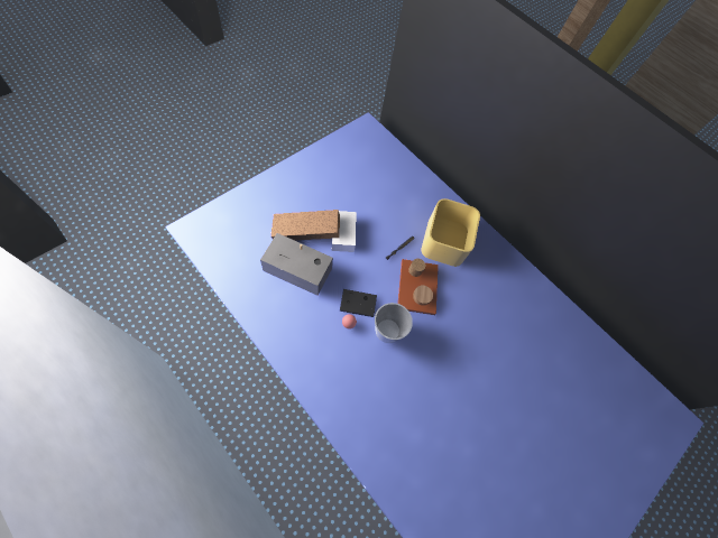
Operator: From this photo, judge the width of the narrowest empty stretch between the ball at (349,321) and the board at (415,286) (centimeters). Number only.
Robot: 10.7
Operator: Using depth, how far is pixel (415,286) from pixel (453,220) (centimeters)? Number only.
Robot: 23.2
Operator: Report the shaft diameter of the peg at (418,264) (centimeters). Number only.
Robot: 3.4
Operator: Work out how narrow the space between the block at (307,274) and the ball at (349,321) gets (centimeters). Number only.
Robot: 8.4
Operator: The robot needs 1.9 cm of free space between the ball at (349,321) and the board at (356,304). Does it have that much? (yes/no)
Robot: no
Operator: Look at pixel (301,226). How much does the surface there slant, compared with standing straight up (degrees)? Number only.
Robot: 76
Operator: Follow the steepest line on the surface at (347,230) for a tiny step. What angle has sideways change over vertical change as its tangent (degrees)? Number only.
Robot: 90
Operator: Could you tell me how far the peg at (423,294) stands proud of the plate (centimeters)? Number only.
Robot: 1.5
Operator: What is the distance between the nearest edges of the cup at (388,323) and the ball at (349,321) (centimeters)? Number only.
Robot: 4.4
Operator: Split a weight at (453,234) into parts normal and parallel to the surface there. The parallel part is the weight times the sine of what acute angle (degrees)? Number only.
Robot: 0
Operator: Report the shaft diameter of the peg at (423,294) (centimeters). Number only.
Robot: 4.7
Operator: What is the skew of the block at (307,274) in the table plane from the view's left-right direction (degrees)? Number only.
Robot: 24
